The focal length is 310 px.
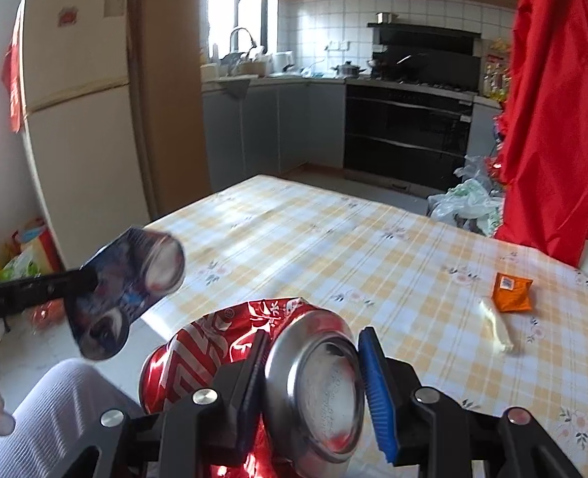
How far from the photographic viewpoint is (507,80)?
4.832 ft

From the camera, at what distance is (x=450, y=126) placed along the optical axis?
1.767m

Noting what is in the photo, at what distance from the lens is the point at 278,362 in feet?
0.309

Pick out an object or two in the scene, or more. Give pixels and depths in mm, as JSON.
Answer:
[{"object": "crushed red can", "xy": [304, 393], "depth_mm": 89}, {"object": "pale wrapper", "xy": [497, 324], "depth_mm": 386}, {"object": "orange packet", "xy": [511, 294], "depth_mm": 453}]

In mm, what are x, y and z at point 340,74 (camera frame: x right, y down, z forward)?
(369, -1402, 2377)

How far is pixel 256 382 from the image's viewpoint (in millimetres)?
88

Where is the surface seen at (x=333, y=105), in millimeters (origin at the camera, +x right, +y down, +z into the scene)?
(283, -999, 2177)

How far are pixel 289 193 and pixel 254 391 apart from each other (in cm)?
80.3

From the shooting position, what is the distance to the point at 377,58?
6.851 ft

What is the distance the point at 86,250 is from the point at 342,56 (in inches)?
99.54

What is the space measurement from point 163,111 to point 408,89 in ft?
4.969

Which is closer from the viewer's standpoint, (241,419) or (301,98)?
(241,419)

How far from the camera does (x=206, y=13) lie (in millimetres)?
1856

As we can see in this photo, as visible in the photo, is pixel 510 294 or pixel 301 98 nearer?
pixel 510 294

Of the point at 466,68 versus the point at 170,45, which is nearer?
the point at 170,45

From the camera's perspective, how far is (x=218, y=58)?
7.193ft

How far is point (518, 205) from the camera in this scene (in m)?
0.572

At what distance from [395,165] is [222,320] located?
220.7 centimetres
